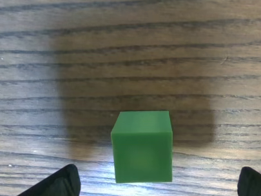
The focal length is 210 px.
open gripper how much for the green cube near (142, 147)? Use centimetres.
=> ~2.6 cm
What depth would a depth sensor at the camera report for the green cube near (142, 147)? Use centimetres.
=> ~9.0 cm
